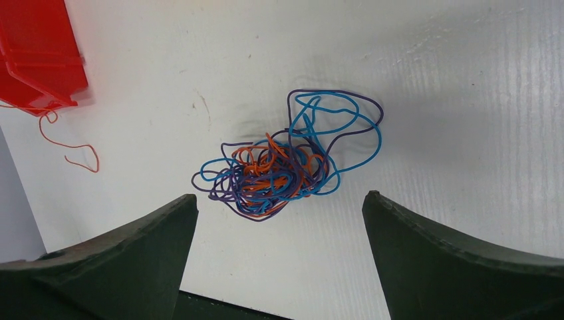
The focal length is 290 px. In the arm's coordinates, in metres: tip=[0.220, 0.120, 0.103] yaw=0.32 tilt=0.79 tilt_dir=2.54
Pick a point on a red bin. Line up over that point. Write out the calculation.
Red bin: at (42, 70)
Going straight down, the gripper lands at: (342, 157)
Gap right in the image ~ -0.357 m
Gap up in the image ~ 0.071 m
Image right, in the arm's axes = (cos(yaw), sin(yaw)) = (cos(0.32), sin(0.32)) = (0.949, 0.315)
Image up, in the arm's axes = (-sin(yaw), cos(yaw)) = (-0.315, 0.949)
Move = gap right * image right + gap up * image up = -0.357 * (0.949, 0.315) + 0.071 * (-0.315, 0.949) = (-0.361, -0.045) m
Goal = tip + move = (0.220, 0.120) + (-0.361, -0.045) = (-0.141, 0.075) m
Length of the move = sqrt((-0.361)**2 + (-0.045)**2) = 0.364 m
Already lined up (within 0.02 m)? 0.364 >= 0.02, so no
